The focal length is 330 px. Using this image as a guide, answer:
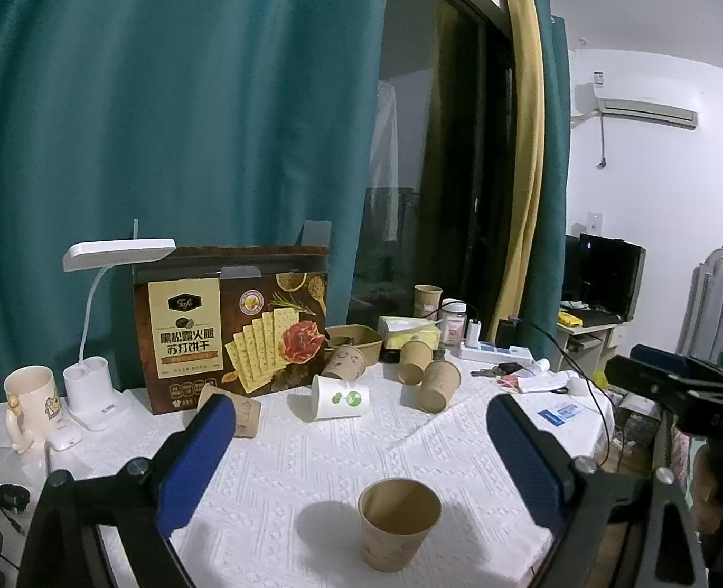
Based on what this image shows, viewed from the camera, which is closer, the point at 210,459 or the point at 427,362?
the point at 210,459

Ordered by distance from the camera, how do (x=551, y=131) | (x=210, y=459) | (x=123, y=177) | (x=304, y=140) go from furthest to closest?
(x=551, y=131)
(x=304, y=140)
(x=123, y=177)
(x=210, y=459)

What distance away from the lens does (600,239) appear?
5.070ft

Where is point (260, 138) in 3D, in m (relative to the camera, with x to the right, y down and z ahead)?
(-0.192, -0.298, 0.547)

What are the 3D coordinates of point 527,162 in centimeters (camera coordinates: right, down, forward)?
(60.6, -48.4, 101.1)

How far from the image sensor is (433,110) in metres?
1.327

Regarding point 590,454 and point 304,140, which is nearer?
point 590,454

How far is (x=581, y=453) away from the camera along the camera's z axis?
39.4cm

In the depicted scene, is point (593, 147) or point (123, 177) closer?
point (123, 177)

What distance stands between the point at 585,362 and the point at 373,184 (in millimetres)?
1425

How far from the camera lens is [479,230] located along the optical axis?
1253mm

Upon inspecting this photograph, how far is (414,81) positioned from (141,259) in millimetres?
1549

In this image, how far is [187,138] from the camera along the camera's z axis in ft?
1.451

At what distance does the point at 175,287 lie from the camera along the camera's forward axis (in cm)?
40.5

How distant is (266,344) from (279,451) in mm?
184

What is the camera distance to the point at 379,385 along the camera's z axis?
609mm

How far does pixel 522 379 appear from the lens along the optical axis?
618mm

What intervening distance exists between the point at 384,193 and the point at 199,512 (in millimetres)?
1501

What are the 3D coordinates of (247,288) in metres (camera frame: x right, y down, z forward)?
(-0.173, -0.010, 0.475)

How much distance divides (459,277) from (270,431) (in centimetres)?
107.2

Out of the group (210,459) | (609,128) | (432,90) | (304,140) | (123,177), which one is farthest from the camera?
(609,128)

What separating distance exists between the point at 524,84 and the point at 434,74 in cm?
50.7

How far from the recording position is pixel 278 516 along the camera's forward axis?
0.285 metres
